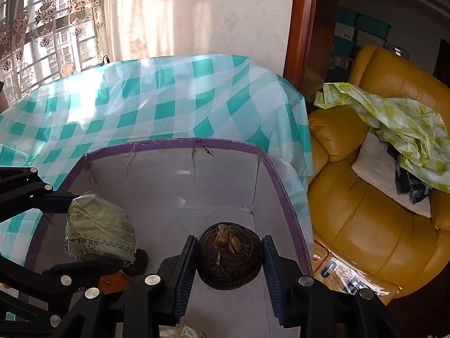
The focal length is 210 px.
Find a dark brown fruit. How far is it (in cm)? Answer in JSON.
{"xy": [229, 257], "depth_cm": 10.1}
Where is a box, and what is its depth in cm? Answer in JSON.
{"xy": [175, 145], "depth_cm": 24.9}
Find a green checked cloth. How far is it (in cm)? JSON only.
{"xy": [149, 103], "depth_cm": 50.3}
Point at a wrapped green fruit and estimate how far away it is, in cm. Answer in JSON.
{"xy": [100, 232], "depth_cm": 12.4}
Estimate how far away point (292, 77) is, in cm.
58.2
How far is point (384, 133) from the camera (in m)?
0.747
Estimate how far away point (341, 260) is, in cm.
68.7
